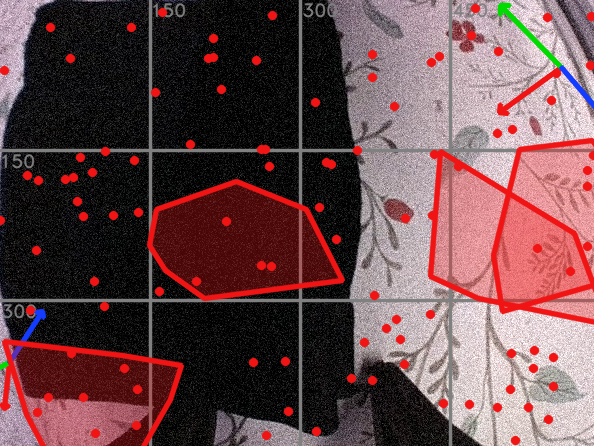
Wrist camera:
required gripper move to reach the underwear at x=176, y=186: left by 0.044 m, up by 0.050 m and forward by 0.042 m
